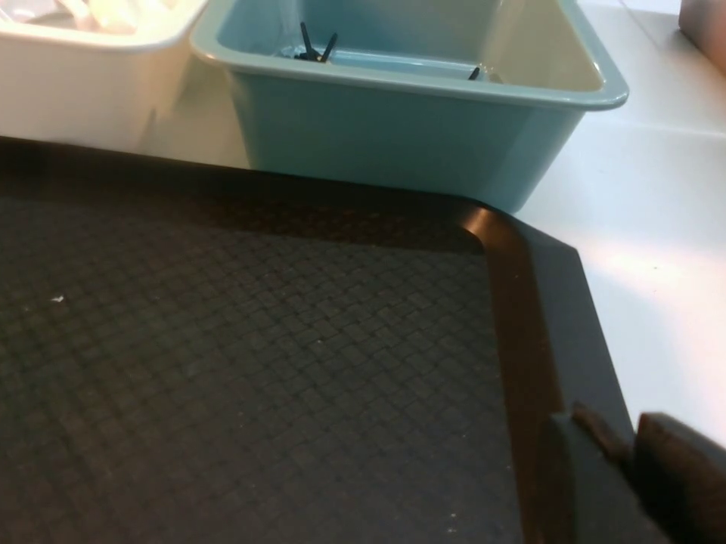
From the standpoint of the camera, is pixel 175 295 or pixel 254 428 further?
pixel 175 295

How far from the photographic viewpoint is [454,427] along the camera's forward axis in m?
0.286

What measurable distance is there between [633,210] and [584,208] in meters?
0.032

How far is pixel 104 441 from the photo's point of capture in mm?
264

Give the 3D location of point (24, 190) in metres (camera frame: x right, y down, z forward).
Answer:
(-0.191, -0.046, 0.389)

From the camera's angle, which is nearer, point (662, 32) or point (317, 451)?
point (317, 451)

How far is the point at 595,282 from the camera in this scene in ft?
1.243

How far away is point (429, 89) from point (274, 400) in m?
0.170

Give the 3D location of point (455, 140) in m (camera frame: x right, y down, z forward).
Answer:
(0.050, -0.071, 0.374)

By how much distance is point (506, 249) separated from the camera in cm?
37.3

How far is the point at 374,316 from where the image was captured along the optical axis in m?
0.335

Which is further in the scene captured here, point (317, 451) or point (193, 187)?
point (193, 187)

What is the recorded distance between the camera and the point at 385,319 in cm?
33.5

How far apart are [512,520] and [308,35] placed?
46.0 centimetres

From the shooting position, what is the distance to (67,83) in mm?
378

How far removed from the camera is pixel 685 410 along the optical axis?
310 millimetres

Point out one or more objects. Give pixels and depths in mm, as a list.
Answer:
- white table [705,249]: 413 mm

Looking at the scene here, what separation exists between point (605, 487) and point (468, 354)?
0.236m
